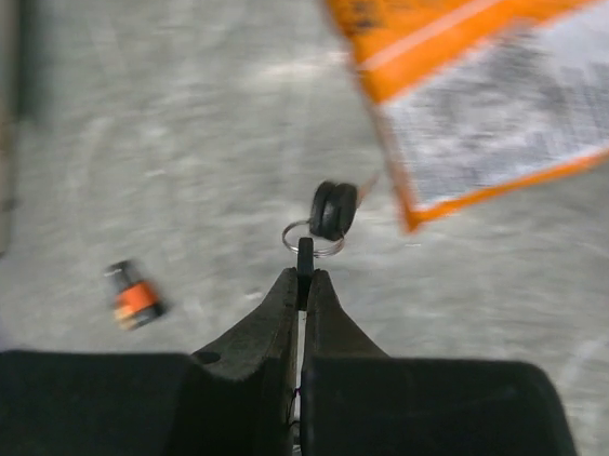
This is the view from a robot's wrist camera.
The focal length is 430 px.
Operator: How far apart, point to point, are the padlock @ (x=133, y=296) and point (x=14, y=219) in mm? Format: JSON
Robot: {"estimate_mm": 237}
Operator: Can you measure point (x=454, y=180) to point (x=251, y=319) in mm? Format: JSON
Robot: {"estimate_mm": 160}
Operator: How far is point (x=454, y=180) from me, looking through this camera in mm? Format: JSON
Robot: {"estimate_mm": 220}
